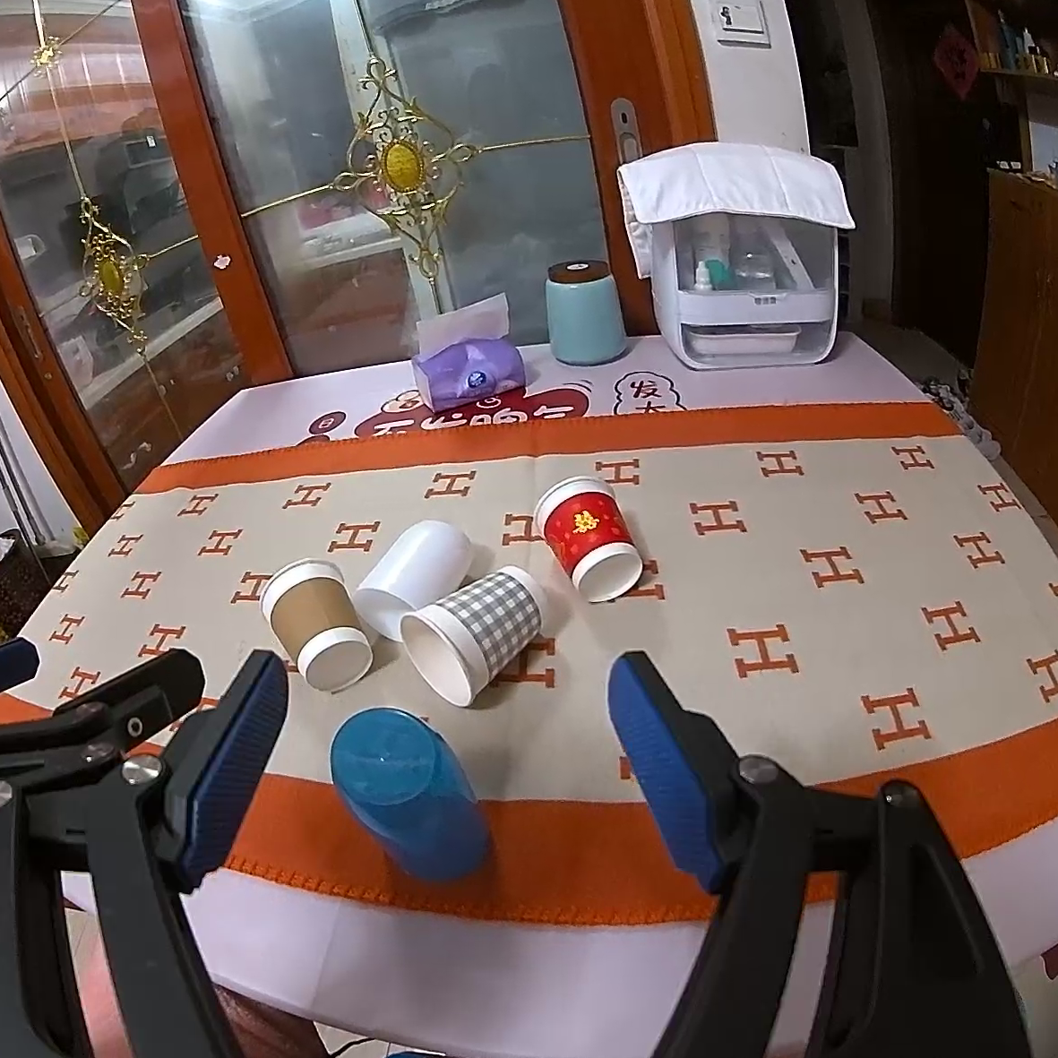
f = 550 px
Next, the distance between the blue plastic cup at pixel (403, 783) and the teal canister at pixel (582, 302). 64.7 cm
What is the true length of the purple tissue pack at pixel (483, 366), not its size in pixels? 14.1 cm
How far away from the viewer does the blue plastic cup at pixel (403, 783) sit? 21.7 cm
